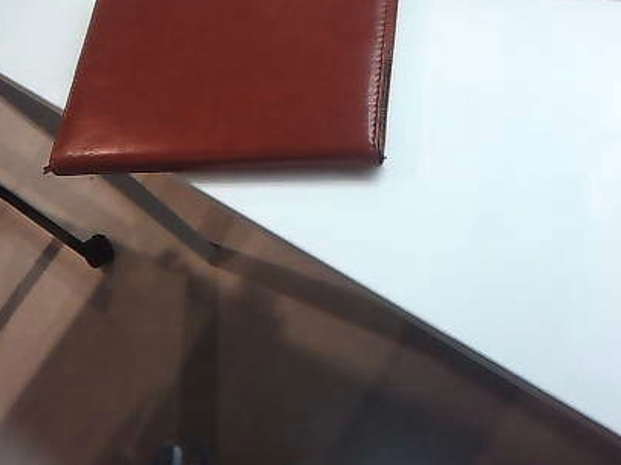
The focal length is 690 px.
How far the fingers are from the red book @ (236, 65)? Reply in plain English.

The Euclidean distance from the gripper fingertips to the red book @ (236, 65) is 35.2 cm.

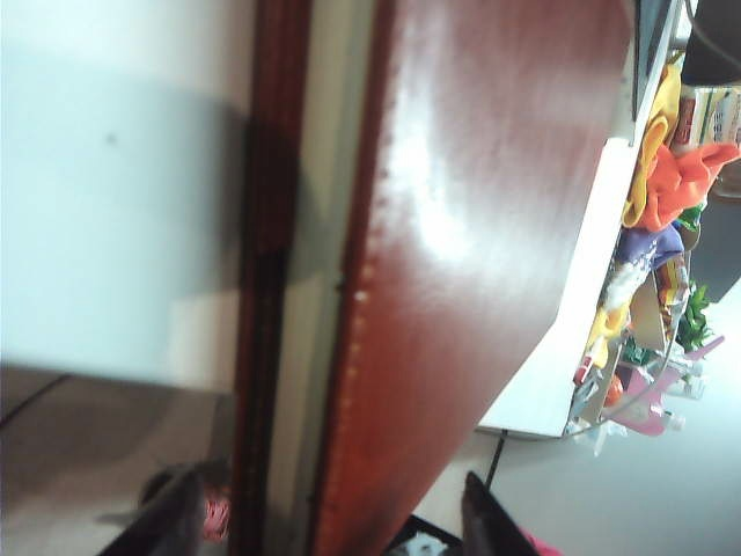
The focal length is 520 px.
How far the fingers are from the red cover @ (463, 254)? Reply in plain English.

The Euclidean distance from the gripper fingertips to the red cover @ (463, 254) is 5.0 cm.

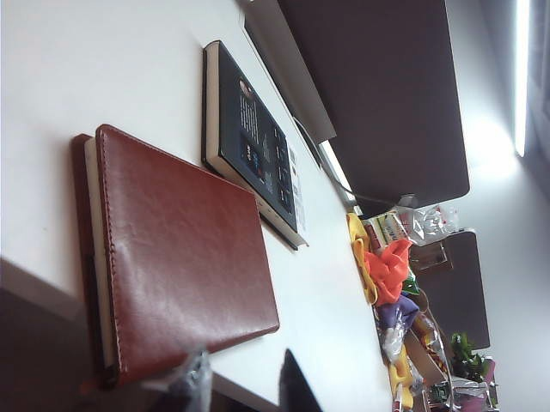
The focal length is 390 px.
How far the fingers are from the red book @ (180, 257)? Reply in plain English.

The Euclidean distance from the gripper fingertips to the red book @ (180, 257) is 18.4 cm.

